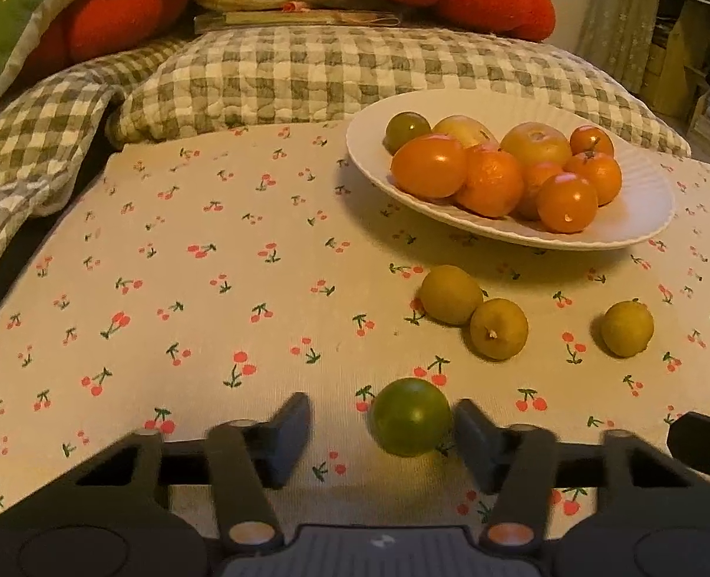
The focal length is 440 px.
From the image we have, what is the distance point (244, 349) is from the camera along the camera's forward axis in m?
0.19

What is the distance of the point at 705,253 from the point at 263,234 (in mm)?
318

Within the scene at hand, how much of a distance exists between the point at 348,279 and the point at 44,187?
0.725ft

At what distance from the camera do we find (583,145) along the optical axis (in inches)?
9.71

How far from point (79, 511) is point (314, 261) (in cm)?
18.2

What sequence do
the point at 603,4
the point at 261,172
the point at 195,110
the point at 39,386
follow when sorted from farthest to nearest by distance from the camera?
the point at 603,4, the point at 195,110, the point at 261,172, the point at 39,386

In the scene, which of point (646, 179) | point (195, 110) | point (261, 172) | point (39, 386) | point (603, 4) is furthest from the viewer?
point (603, 4)

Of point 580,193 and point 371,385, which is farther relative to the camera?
point 580,193

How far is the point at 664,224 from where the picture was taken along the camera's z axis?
0.19m

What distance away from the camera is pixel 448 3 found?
41.5 centimetres

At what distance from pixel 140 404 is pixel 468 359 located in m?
0.14

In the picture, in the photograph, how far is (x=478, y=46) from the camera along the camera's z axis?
1.258 feet

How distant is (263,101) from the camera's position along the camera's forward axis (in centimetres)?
34.9

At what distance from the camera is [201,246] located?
0.24 metres

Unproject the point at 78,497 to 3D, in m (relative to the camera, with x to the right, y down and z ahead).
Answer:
(-0.051, 0.037, 0.062)

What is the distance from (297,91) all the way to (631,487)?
0.37 m

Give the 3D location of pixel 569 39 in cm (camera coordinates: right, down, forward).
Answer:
(114.3, -137.9, 191.2)

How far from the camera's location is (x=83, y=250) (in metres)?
0.24

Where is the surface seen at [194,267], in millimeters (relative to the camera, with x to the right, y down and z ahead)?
(-87, -12, 229)

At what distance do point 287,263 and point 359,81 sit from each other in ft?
0.69

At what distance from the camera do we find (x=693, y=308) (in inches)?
8.19

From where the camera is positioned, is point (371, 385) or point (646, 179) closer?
point (371, 385)

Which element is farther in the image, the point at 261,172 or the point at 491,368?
the point at 261,172
